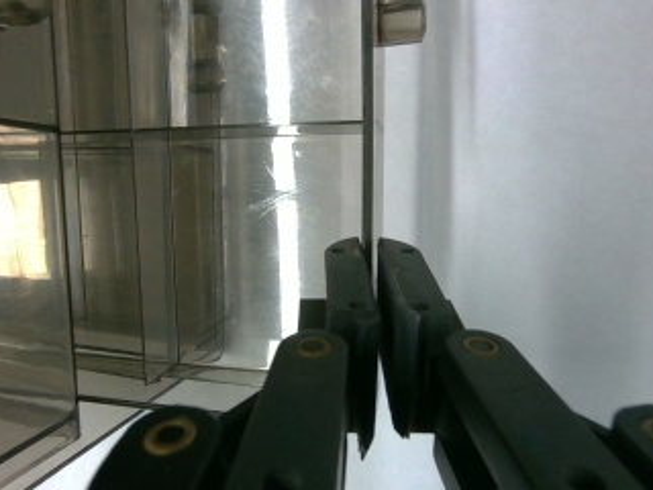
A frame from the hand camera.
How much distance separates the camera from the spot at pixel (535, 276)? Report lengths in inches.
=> 6 in.
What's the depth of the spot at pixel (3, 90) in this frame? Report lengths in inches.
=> 4 in.
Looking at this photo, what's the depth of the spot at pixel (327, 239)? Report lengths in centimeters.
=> 16 cm.
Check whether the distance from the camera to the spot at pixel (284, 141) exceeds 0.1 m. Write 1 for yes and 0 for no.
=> 1
